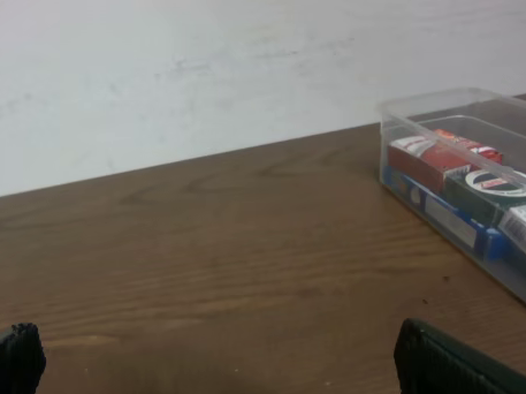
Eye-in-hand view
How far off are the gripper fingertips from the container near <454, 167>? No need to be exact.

about 0.37 metres

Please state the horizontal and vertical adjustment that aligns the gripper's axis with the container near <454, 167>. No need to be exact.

right: 0.24 metres; down: 0.05 metres

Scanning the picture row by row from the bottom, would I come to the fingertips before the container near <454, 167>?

yes

